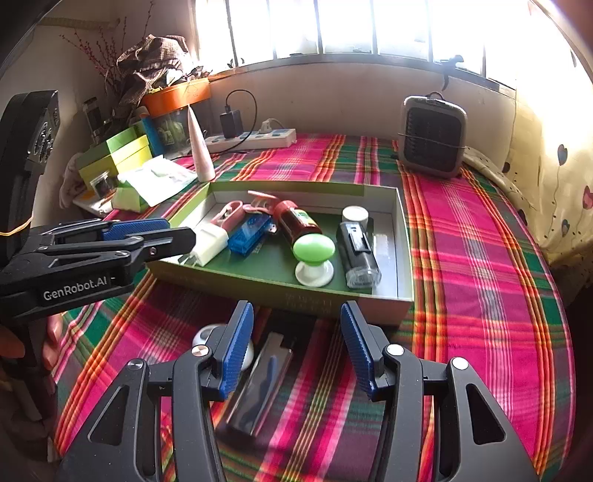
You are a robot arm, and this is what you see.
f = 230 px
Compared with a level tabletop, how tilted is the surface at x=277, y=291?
90°
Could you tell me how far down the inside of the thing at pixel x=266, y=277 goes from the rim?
0.034 m
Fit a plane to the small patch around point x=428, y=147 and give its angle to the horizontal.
85°
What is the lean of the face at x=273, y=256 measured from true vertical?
88°
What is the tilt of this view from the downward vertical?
49°
